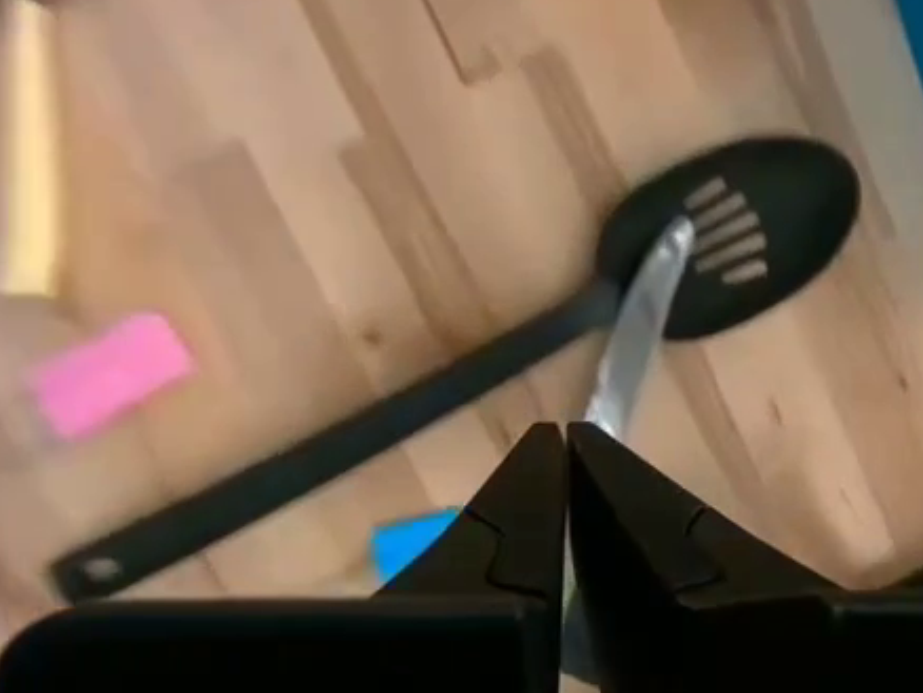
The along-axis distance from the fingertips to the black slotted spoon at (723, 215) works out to 0.166 meters.
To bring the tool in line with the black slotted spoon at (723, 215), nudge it right.
